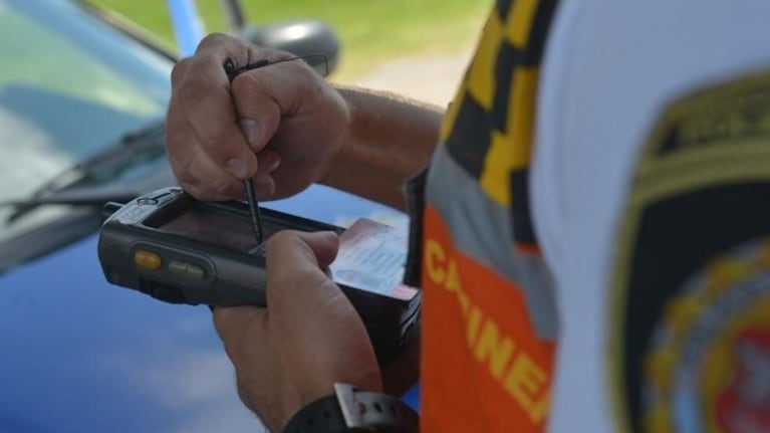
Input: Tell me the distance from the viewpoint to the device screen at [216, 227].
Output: Seen from the camera, the device screen at [216, 227] lies at a depth of 109.2cm.
